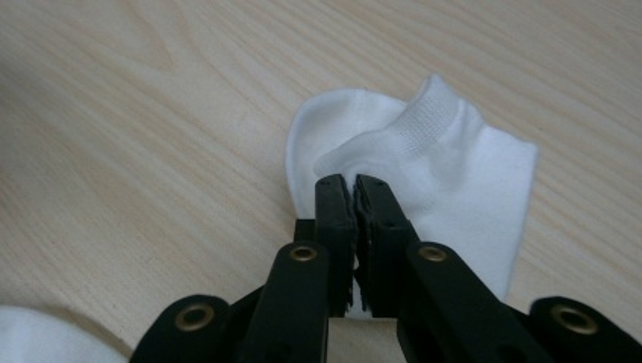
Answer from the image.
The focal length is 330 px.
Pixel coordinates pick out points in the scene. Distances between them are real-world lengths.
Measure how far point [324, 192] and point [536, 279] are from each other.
roughly 103 mm
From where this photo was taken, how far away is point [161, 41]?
roughly 152 mm
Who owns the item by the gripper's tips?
Can't tell from the photo.
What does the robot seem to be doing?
Grasping or folding a white cloth item, possibly a sock
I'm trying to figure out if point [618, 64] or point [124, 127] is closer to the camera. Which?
point [124, 127]
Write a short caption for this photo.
Black gripper over white fabric on a wood-grain surface
